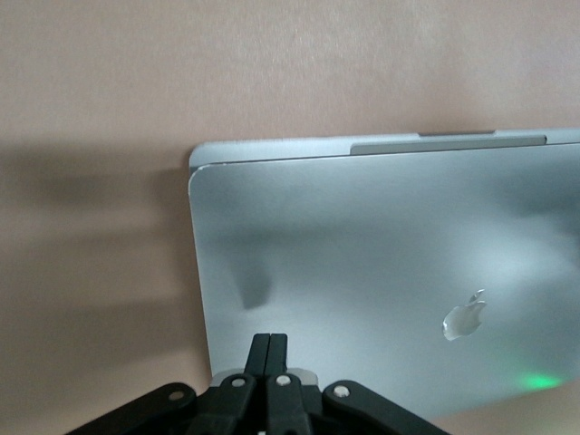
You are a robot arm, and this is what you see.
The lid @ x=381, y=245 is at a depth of 20.9 cm.
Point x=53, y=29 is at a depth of 13.9 cm.
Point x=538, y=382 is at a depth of 30.1 cm.
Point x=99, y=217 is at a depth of 16.5 cm.
